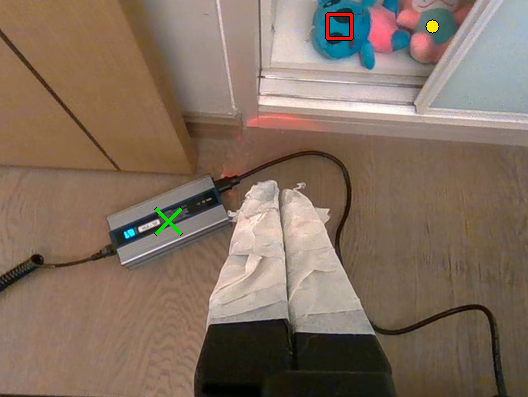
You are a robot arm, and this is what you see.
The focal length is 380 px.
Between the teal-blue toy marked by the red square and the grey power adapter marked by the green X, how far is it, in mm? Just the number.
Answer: 495
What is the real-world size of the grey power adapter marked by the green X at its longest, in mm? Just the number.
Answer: 220
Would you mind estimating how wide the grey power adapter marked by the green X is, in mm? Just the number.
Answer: 108
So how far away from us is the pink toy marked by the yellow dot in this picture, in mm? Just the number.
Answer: 709
